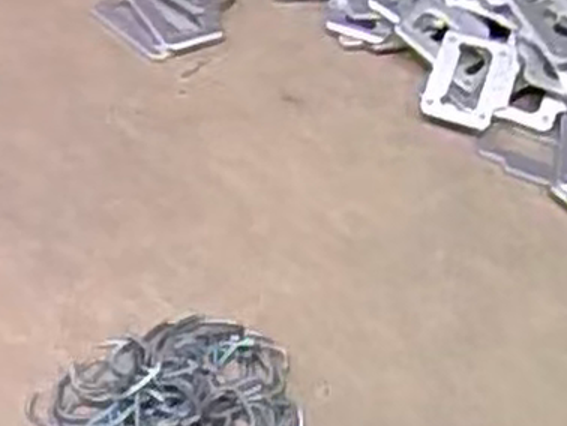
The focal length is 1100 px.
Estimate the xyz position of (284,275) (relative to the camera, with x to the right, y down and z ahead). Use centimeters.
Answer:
(0.0, 2.5, 44.5)

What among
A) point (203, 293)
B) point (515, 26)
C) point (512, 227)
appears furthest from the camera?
point (515, 26)

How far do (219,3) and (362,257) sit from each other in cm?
17.3

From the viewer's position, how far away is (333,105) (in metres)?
0.52

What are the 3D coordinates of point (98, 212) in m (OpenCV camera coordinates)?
(-0.078, 0.000, 0.459)

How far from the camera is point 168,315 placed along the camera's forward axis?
42.7 cm

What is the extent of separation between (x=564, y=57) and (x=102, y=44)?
0.731 feet

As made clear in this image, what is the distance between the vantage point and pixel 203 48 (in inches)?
21.16

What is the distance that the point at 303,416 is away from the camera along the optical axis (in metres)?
0.40

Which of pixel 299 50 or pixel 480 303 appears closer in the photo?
pixel 480 303

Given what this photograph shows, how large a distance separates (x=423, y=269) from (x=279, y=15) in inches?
6.90

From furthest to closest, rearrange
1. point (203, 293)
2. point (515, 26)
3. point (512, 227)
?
1. point (515, 26)
2. point (512, 227)
3. point (203, 293)

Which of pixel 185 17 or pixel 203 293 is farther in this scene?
pixel 185 17

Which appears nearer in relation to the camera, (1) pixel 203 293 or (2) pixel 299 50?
(1) pixel 203 293

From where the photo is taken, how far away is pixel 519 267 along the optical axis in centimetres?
47.0

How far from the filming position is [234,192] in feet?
1.55

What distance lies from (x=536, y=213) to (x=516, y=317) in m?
0.06

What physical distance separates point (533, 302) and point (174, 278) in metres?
0.15

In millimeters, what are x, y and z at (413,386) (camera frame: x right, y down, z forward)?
(49, 65, 420)

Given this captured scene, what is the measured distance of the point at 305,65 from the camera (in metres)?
0.54

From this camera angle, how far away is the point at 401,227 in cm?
47.3

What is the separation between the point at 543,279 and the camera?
1.530 ft

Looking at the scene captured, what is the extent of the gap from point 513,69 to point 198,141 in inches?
6.29
